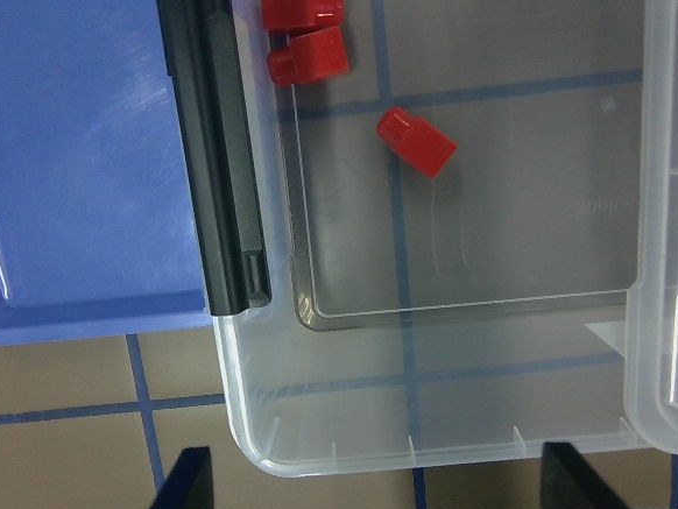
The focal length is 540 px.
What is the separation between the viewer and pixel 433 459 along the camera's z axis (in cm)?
30.0

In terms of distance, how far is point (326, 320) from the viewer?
1.510 feet

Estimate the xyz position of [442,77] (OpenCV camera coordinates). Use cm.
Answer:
(8.0, -13.7, 42.2)

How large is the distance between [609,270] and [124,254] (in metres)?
0.404

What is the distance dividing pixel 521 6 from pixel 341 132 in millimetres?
164

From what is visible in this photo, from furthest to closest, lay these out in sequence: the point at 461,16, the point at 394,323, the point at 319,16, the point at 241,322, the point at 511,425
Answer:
1. the point at 394,323
2. the point at 461,16
3. the point at 319,16
4. the point at 511,425
5. the point at 241,322

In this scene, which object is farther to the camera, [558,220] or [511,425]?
[558,220]

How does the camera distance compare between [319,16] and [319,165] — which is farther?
[319,165]

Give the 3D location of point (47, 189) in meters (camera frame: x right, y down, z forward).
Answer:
(-0.235, -0.053, 0.433)

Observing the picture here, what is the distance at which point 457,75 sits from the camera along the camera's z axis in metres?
0.422

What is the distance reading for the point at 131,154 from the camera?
428 millimetres

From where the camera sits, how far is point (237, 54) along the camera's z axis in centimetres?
25.9

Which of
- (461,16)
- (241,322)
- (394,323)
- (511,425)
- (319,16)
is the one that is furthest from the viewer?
(394,323)

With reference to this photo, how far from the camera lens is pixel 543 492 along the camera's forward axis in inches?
5.70

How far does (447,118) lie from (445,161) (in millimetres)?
53

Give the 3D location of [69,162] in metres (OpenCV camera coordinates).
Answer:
(-0.215, -0.073, 0.429)

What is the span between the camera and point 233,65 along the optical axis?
0.851ft

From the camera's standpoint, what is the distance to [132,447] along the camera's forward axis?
0.484 metres

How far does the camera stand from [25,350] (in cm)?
46.2

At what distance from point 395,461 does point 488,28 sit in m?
0.320

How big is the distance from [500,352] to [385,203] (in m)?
0.163

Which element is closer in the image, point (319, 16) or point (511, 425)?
point (511, 425)

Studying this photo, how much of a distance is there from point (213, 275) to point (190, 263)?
0.185 metres
